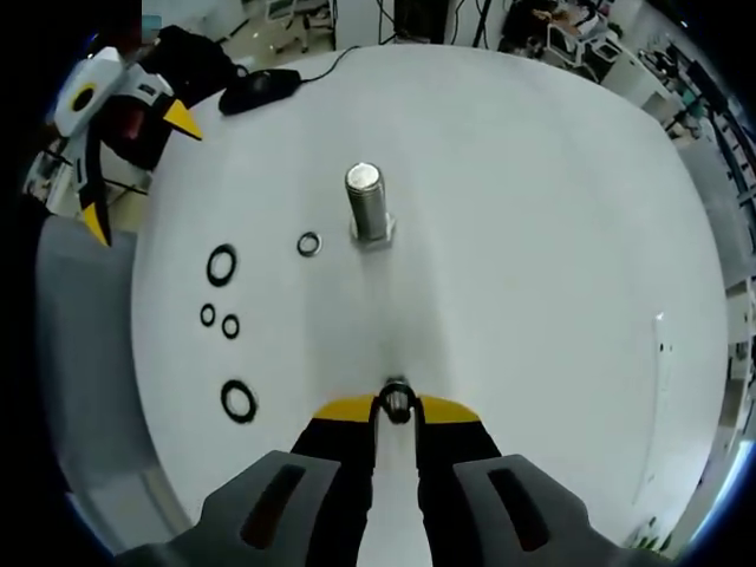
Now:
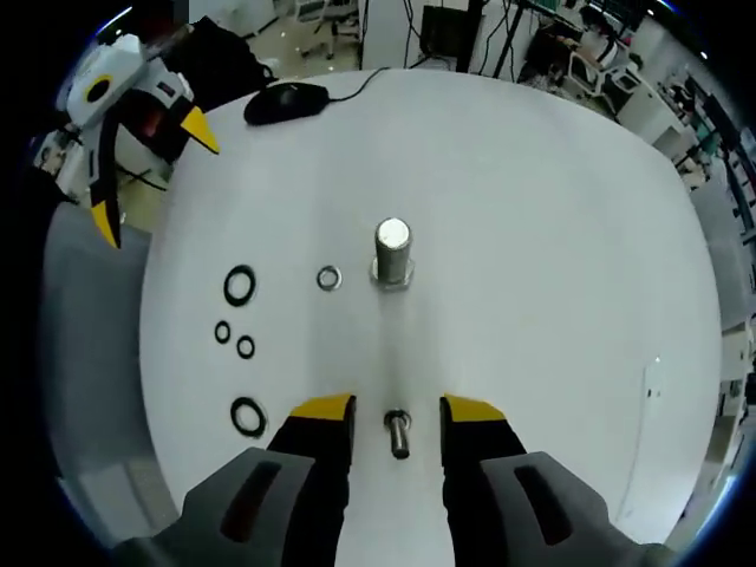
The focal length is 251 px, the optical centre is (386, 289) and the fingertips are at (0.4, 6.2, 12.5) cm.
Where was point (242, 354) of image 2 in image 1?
[228, 334]
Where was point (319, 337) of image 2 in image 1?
[303, 306]
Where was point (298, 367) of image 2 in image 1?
[284, 342]
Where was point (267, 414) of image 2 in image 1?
[257, 397]
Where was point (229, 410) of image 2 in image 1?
[220, 395]
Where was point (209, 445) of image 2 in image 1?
[206, 435]
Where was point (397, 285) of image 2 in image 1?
[379, 241]
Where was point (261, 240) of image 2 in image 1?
[241, 220]
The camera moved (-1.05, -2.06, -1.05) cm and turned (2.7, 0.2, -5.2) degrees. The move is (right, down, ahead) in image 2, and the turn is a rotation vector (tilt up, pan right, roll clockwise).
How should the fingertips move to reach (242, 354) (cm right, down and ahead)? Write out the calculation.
In image 1: (228, 334)
Lens distortion: too large to triangulate
Estimated depth ≈ 17.2 cm
Right of the camera ≈ -11.5 cm
Down from the camera ≈ 5.2 cm
From the fingertips = (right, down, depth) - fingertips = (-11.5, 5.2, 17.2) - (0.4, 6.2, 12.5) = (-11.9, -1.0, 4.7) cm
Would closing now pinch that exact spot? no
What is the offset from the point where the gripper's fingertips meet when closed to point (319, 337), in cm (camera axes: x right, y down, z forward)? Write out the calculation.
In image 1: (303, 306)
Lens distortion: small
Corrected for the turn = (303, 306) rotated by (-2.7, -0.2, 5.2) degrees = (300, 310)
Shift in y = 310 - 337 = -27 px
Pixels from centre = 310 - 289 = 21 px
Depth = (focal length × move down - pixels from centre × move ahead) / shift = (251 × (-2.06) - 21 × (-1.05)) / (-27) = (-517.06 - (-22.05)) / (-27) = -495.01 / (-27) = 18.3 cm
Right of the camera ≈ -5.1 cm
Down from the camera ≈ 3.6 cm
From the fingertips = (right, down, depth) - fingertips = (-5.1, 3.6, 18.3) - (0.4, 6.2, 12.5) = (-5.5, -2.6, 5.8) cm
Would closing now pinch that exact spot? no
